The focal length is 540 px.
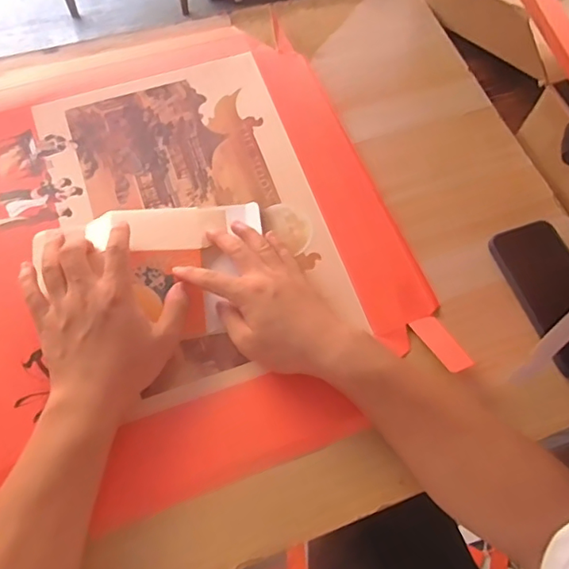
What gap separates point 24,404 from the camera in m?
0.471

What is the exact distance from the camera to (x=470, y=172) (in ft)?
2.090

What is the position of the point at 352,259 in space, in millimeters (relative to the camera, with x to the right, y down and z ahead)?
(69, -25, 541)

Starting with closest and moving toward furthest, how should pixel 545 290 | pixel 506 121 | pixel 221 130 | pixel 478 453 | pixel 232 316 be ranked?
pixel 478 453, pixel 232 316, pixel 545 290, pixel 221 130, pixel 506 121

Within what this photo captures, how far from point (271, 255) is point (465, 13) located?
0.400m

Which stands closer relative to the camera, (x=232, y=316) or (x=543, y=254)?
(x=232, y=316)

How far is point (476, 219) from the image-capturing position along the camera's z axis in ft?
2.023

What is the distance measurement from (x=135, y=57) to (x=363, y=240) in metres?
0.344

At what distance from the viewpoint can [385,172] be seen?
651 mm

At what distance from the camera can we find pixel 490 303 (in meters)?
0.555

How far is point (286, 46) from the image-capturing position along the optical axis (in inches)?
26.18

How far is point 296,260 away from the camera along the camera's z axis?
528 millimetres

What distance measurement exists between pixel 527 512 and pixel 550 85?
1.412ft

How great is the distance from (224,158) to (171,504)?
34.4 cm

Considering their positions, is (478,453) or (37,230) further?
(37,230)

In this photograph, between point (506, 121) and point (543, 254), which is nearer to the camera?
point (543, 254)

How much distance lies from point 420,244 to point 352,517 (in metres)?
0.307

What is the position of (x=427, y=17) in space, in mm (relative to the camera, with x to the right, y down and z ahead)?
(191, -357, 704)

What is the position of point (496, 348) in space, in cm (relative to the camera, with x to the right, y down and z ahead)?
(21.3, 6.4, 53.5)

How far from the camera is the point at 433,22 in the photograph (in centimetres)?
70.0

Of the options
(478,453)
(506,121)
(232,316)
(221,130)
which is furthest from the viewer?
(506,121)

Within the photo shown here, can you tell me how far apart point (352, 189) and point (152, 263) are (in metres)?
0.223

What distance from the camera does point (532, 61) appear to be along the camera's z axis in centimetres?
57.4
